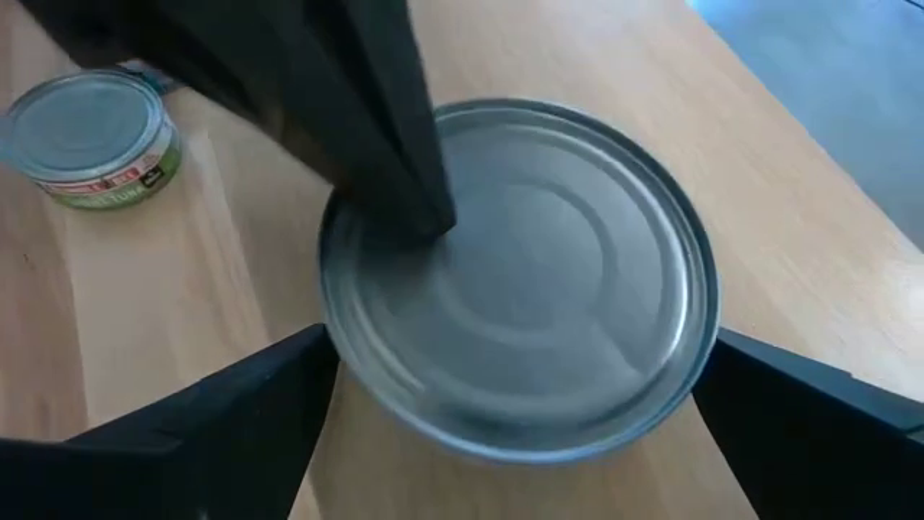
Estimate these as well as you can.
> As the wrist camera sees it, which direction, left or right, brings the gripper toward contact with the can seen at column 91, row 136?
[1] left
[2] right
[1]
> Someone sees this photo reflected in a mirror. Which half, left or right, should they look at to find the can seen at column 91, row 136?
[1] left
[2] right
[2]
